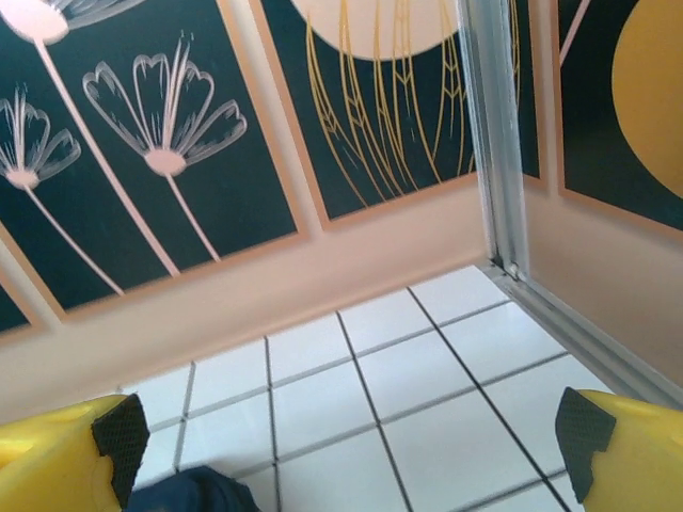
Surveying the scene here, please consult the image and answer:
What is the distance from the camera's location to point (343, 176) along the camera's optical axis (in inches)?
20.73

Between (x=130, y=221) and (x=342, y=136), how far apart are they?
0.886 feet

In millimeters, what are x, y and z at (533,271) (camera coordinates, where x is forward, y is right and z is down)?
(566, 259, 15)

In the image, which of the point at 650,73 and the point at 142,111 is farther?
the point at 142,111

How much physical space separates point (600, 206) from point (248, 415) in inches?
16.39

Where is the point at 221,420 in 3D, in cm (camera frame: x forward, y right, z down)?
(44.7, -12.7, 17.1)

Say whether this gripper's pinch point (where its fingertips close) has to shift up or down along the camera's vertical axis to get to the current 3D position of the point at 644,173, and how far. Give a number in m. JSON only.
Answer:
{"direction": "up", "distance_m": 0.108}

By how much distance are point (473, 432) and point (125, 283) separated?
0.432 m

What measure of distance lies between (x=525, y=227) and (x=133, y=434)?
1.823 ft

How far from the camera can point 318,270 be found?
22.33 inches

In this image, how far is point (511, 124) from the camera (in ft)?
1.654

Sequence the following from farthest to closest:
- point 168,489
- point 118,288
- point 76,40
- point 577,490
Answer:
1. point 118,288
2. point 76,40
3. point 168,489
4. point 577,490

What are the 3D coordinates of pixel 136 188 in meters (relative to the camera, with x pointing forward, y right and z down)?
(0.482, -0.236, -0.083)

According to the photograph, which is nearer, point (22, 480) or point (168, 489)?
point (22, 480)

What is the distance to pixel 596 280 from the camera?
1.448 ft

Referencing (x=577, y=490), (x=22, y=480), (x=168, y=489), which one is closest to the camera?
(x=22, y=480)

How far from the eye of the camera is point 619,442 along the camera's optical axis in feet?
0.239

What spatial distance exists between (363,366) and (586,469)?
15.18 inches

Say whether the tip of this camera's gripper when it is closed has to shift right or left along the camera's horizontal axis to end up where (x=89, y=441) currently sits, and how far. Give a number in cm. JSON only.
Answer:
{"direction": "left", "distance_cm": 4.7}

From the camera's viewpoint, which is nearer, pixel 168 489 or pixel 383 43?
pixel 168 489

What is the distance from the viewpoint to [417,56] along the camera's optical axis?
19.20 inches

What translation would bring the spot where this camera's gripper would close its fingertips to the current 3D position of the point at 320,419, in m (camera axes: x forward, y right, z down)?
(0.318, -0.022, 0.121)

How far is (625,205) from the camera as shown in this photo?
38.2cm

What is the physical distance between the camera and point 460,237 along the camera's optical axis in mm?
592

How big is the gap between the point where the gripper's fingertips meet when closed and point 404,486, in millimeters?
280

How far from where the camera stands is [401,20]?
469 millimetres

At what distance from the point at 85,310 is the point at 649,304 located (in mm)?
618
